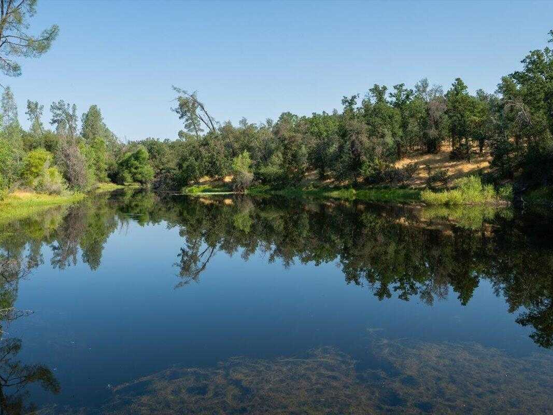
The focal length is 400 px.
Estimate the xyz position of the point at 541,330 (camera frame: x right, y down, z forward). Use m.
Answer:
(6.74, 3.11, 10.03)

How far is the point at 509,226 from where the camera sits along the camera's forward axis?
26.5 m

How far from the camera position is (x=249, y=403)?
7014mm

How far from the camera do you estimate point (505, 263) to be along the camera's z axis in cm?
1662

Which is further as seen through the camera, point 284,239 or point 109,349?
point 284,239

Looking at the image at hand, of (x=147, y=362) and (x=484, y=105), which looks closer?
(x=147, y=362)

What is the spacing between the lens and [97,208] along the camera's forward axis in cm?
4774

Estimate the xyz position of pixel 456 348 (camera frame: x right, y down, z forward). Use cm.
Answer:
(419, 329, 925)

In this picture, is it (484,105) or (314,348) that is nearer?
(314,348)

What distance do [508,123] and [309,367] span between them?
55.1 m

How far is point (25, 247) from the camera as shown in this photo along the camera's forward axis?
2256 centimetres

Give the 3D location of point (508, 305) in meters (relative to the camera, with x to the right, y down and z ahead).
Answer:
(7.10, 3.01, 12.12)

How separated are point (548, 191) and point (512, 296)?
36.3 m

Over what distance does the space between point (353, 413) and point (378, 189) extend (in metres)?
56.7

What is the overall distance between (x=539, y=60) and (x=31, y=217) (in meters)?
65.2

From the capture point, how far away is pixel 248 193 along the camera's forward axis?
7521 centimetres

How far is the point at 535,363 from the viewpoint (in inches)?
329

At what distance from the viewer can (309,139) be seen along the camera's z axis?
3095 inches

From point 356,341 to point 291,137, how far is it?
69.3 m

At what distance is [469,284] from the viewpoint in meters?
14.3

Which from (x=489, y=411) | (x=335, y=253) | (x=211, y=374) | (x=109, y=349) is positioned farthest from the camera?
(x=335, y=253)

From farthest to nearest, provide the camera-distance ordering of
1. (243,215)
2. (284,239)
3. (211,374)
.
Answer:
1. (243,215)
2. (284,239)
3. (211,374)

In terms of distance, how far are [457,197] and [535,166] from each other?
29.0 ft
